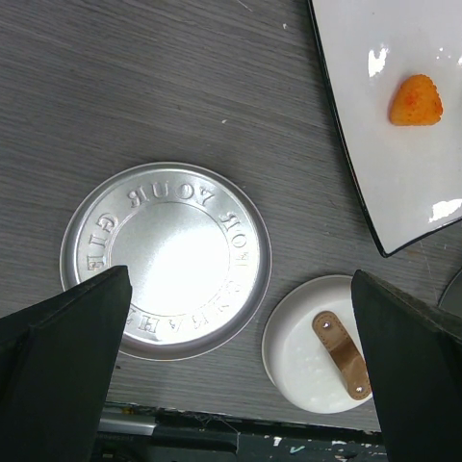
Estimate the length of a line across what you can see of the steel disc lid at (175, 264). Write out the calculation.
Real size ≈ 14.2 cm
Opposite edges: (102, 184), (238, 332)
Size in the image = sqrt((238 - 102)^2 + (332 - 184)^2) = 201 px
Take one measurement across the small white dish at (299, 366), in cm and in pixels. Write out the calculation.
Real size ≈ 10.1 cm
Opposite edges: (301, 285), (323, 413)
Size in the image = sqrt((323 - 301)^2 + (413 - 285)^2) = 130 px
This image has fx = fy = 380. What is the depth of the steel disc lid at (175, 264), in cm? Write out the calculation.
Distance from the camera = focal length * real size / size in the image = 380 * 14.2 / 201 = 26.8 cm
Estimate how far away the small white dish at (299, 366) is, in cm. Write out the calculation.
Distance from the camera = focal length * real size / size in the image = 380 * 10.1 / 130 = 29.5 cm
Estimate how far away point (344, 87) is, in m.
0.245
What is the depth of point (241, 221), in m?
0.264
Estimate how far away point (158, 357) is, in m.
0.272
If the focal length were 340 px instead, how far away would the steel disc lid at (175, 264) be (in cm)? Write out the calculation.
Distance from the camera = focal length * real size / size in the image = 340 * 14.2 / 201 = 24.0 cm
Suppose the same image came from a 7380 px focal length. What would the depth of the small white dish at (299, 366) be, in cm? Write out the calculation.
Distance from the camera = focal length * real size / size in the image = 7380 * 10.1 / 130 = 573.4 cm
